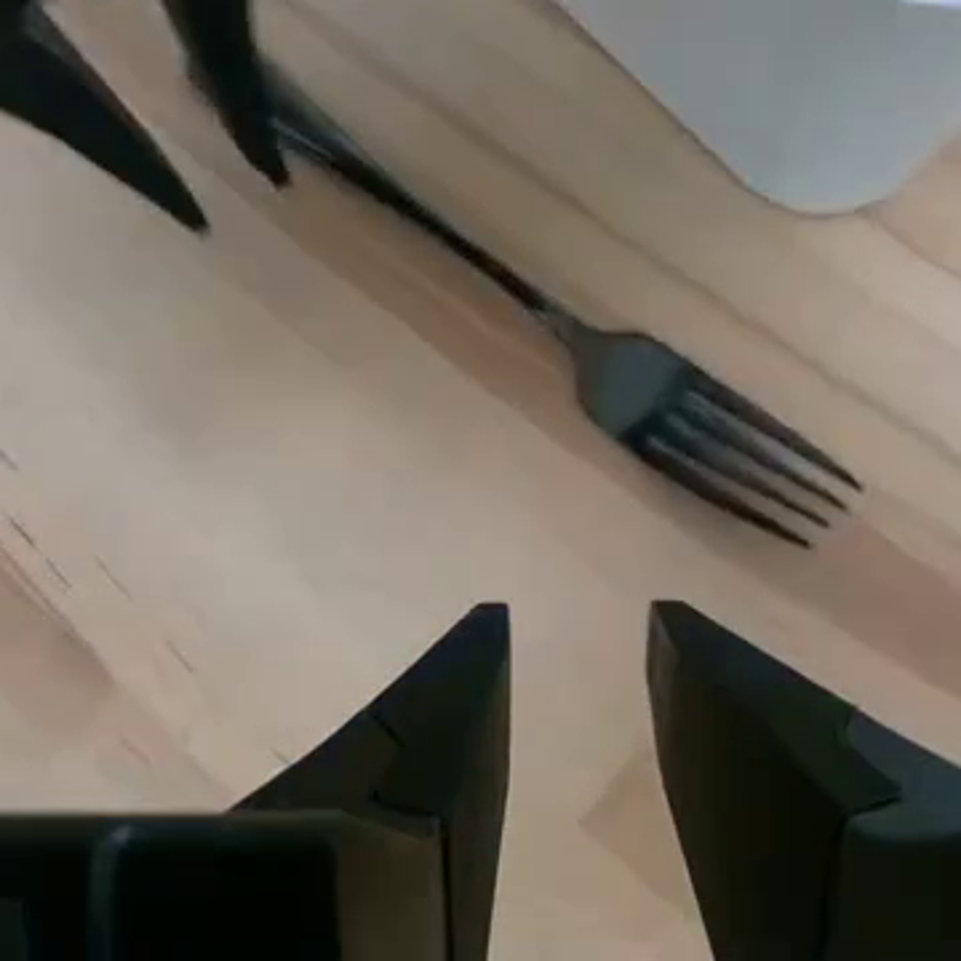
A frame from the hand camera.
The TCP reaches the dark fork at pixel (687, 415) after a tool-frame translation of 31 mm to the right, 1 mm up and 97 mm forward.
